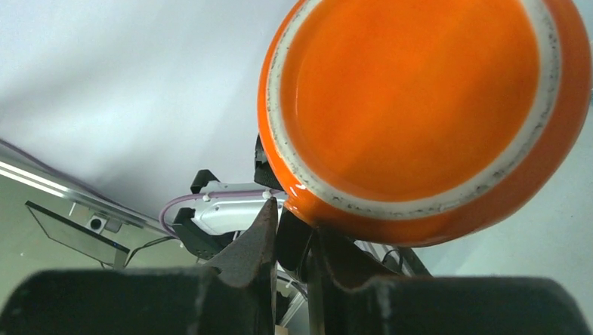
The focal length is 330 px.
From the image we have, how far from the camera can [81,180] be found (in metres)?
0.766

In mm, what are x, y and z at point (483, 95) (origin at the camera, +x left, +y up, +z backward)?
(-54, 21, -94)

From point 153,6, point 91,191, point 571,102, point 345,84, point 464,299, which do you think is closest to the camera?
point 464,299

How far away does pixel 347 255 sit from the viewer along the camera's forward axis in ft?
0.274

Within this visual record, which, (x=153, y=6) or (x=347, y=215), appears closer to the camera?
(x=347, y=215)

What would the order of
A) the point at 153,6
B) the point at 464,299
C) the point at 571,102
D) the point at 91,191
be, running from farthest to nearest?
1. the point at 91,191
2. the point at 153,6
3. the point at 571,102
4. the point at 464,299

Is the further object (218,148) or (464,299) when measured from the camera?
(218,148)

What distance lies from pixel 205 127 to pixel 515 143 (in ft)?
2.376

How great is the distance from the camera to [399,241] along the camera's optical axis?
9.6cm

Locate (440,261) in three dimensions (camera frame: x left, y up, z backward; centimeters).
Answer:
(-25.8, -16.8, -57.9)

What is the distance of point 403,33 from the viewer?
104 mm

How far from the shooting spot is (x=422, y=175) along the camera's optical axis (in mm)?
96

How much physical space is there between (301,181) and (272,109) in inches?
1.11

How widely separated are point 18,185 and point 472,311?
3.445 feet

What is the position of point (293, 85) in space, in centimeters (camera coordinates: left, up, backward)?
(0.1, 2.9, -11.6)

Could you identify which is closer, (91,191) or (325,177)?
(325,177)

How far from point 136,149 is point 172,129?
0.098 meters

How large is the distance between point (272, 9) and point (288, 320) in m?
0.812

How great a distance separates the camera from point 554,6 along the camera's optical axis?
0.276 feet

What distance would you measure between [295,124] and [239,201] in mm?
297

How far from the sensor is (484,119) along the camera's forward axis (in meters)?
0.093

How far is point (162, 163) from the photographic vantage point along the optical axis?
775mm

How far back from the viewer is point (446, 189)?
3.63 inches
